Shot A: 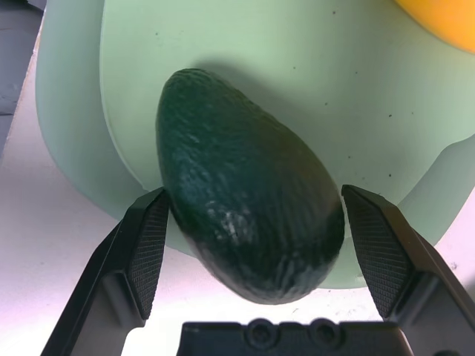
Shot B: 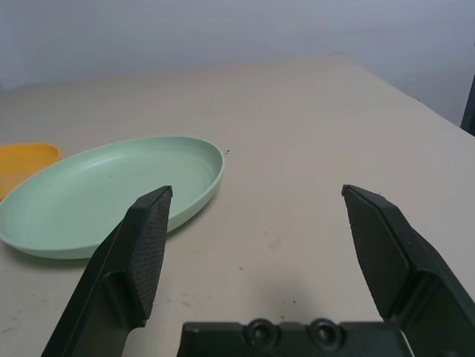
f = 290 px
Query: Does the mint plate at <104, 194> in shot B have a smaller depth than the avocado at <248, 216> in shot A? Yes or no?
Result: no
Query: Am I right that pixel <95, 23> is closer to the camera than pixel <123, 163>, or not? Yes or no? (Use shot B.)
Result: no
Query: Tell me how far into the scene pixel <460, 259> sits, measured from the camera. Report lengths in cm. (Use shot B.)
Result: about 17.5 centimeters
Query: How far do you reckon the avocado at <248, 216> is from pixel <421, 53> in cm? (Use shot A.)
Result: about 12.2 centimeters
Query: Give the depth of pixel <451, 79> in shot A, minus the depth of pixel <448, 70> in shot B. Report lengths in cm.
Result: -63.0 centimeters
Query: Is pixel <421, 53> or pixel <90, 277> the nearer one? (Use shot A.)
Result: pixel <90, 277>
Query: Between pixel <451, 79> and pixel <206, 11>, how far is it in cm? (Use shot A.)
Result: about 12.3 centimeters
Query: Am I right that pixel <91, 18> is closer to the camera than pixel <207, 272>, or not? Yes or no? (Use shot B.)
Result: no
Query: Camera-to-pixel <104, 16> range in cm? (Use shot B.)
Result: about 71.2 centimeters
